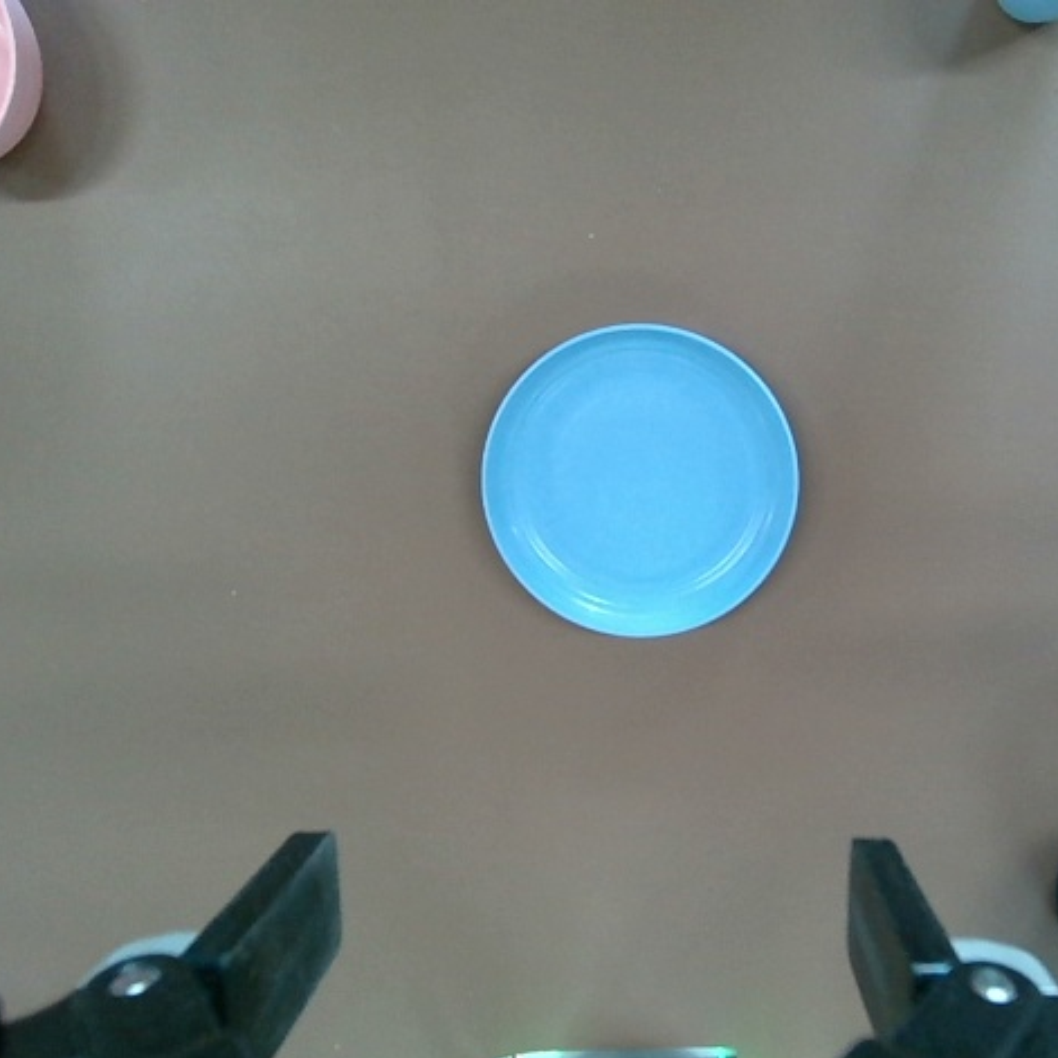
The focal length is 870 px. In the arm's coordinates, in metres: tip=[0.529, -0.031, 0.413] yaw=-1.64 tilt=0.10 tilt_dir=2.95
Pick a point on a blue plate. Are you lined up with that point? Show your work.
Blue plate: pixel (641, 461)
Spot straight below the gripper: (643, 500)
Offset right in the image ≈ -0.001 m
Offset up in the image ≈ 0.025 m
Image right, in the arm's axes = (cos(yaw), sin(yaw)) = (cos(-1.64), sin(-1.64)) = (-0.069, -0.998)
Image up, in the arm's axes = (-sin(yaw), cos(yaw)) = (0.998, -0.069)
Move = offset right · image right + offset up · image up = -0.001 · (-0.069, -0.998) + 0.025 · (0.998, -0.069) = (0.025, -0.001) m
Goal = tip + move = (0.529, -0.031) + (0.025, -0.001) = (0.554, -0.032) m
Distance to move = √(0.025² + (-0.001)²) = 0.025 m
Lined up (within 0.02 m)? 0.025 ≥ 0.02, so no
